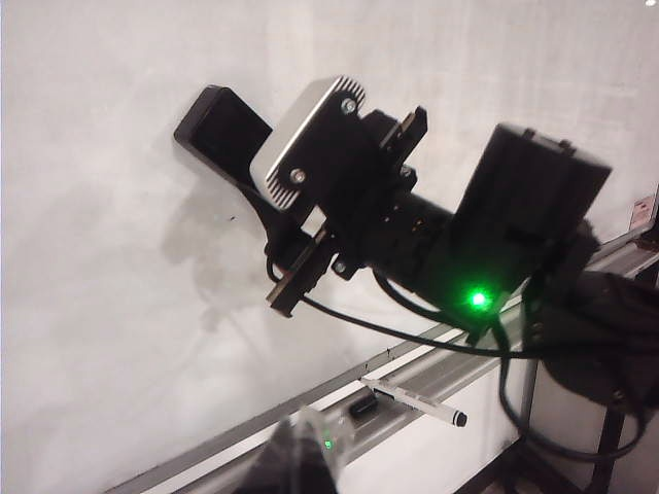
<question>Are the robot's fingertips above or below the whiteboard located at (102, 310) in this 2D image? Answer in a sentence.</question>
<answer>In the 2D image, the robot's fingertips are below the whiteboard located at (102, 310).</answer>
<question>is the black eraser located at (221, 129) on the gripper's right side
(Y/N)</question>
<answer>N</answer>
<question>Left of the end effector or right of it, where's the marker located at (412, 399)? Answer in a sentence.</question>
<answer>With respect to the fingers, the marker located at (412, 399) is located on the right.</answer>
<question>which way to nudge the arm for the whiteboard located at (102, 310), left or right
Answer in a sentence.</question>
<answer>The whiteboard located at (102, 310) is positioned to the gripper's left.</answer>
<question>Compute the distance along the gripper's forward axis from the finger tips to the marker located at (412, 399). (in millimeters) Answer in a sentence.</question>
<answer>The forward offset of the marker located at (412, 399) from the gripper's fingertips along the approach axis is 298 millimeters.</answer>
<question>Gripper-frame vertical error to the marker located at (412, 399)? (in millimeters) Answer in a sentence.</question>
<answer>The TCP, moving up or down in the gripper frame to center on the marker located at (412, 399), needs to go 307 millimeters down.</answer>
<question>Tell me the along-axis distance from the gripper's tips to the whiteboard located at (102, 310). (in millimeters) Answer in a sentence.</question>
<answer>Projected onto the approach axis, the distance from the fingertips to the whiteboard located at (102, 310) comes to 214 millimeters.</answer>
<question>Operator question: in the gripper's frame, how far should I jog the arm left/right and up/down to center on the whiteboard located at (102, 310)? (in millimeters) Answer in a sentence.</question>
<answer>To line the gripper up with the whiteboard located at (102, 310) in its own frame, it should move 166 millimeters left and 128 millimeters down.</answer>
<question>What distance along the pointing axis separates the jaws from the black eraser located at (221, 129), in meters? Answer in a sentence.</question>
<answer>For the fingertips to be even with the black eraser located at (221, 129), the arm must advance 0.270 meters.</answer>
